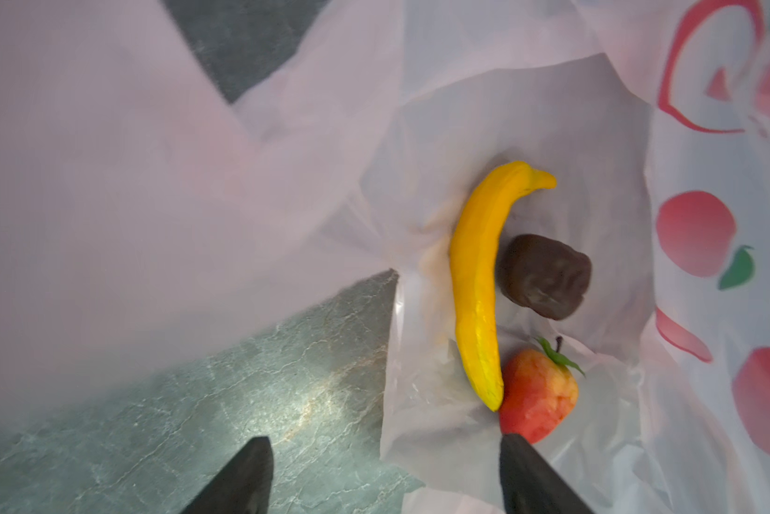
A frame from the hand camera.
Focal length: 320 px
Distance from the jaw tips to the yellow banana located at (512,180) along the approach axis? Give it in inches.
6.4 inches
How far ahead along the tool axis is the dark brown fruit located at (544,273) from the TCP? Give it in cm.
13.3 centimeters
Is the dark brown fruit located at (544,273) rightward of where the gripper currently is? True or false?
true
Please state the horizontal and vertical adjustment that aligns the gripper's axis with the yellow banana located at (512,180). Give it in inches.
3.8 inches to the right, 1.8 inches up
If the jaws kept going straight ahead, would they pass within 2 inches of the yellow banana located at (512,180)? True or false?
false
